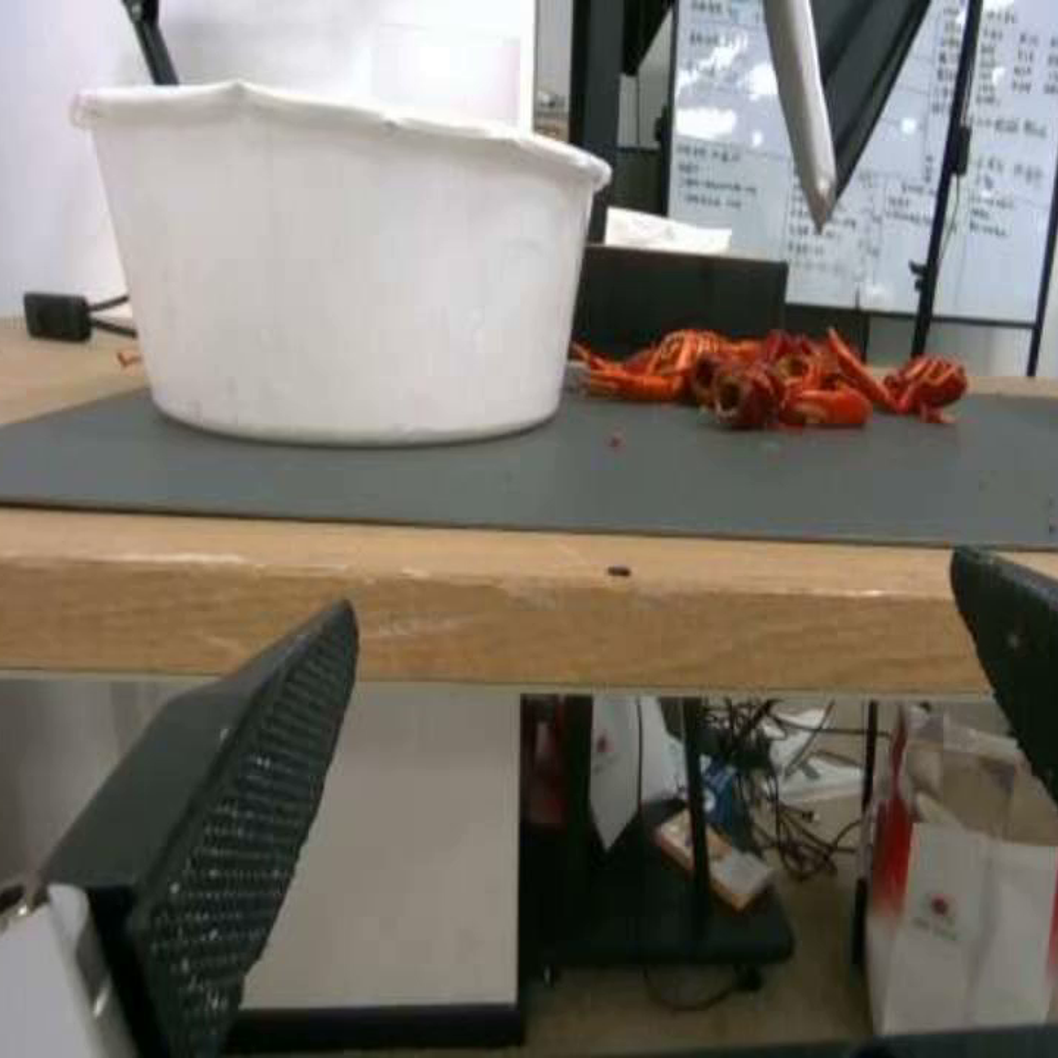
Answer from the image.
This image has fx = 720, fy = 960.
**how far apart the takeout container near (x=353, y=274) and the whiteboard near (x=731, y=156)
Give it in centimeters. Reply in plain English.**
The vector from the takeout container near (x=353, y=274) to the whiteboard near (x=731, y=156) has a length of 241.8cm.

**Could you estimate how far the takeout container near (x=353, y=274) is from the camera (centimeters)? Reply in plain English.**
From where the picture was taken, the takeout container near (x=353, y=274) is about 25.0cm away.

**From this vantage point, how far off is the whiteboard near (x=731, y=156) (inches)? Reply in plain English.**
From where the picture was taken, the whiteboard near (x=731, y=156) is about 95.4in away.

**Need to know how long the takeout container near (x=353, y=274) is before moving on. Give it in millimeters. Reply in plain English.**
A ruler laid along the takeout container near (x=353, y=274) would read about 180mm.

